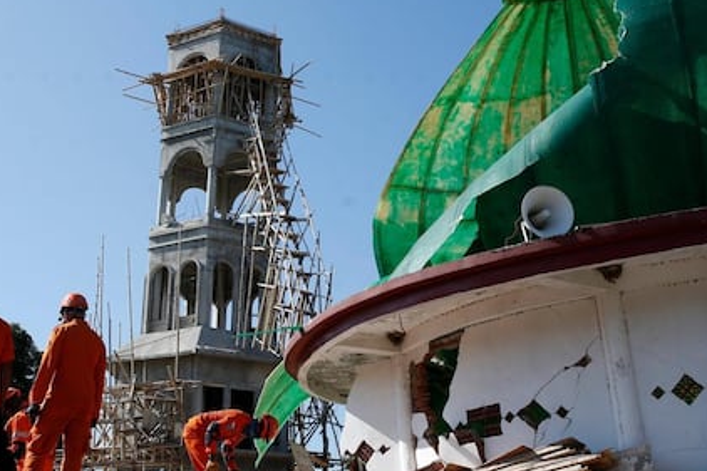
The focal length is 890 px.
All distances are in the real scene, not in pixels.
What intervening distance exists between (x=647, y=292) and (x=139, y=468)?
88.7 ft

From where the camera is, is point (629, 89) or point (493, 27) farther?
point (493, 27)

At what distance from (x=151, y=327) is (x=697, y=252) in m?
32.7

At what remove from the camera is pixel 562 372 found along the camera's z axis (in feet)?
34.4

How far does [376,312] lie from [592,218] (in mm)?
2959

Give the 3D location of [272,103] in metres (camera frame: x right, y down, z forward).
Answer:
(-3.99, -6.51, 43.81)

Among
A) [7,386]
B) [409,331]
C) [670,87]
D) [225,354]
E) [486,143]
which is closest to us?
[7,386]

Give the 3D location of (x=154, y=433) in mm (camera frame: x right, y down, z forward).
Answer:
(-7759, 7734, 34857)

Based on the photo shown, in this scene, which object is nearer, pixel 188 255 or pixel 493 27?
pixel 493 27

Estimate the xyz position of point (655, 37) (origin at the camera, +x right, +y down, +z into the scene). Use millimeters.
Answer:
(3547, -2317, 10395)

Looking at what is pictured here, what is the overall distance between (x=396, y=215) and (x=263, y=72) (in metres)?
29.3

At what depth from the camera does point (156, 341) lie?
37682mm

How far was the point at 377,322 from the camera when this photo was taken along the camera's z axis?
11807 millimetres

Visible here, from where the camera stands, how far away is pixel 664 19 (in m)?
10.4

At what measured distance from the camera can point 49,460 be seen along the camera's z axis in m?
8.36

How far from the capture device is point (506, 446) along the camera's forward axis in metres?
10.8

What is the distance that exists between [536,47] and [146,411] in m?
23.9

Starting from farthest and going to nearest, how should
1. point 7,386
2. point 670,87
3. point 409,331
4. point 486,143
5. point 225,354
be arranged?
point 225,354, point 486,143, point 409,331, point 670,87, point 7,386

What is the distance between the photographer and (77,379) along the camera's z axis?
8097 millimetres

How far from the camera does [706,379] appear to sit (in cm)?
966

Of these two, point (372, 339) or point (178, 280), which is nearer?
point (372, 339)

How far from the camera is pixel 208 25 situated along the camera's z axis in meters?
44.4

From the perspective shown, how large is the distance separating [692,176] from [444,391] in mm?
4908
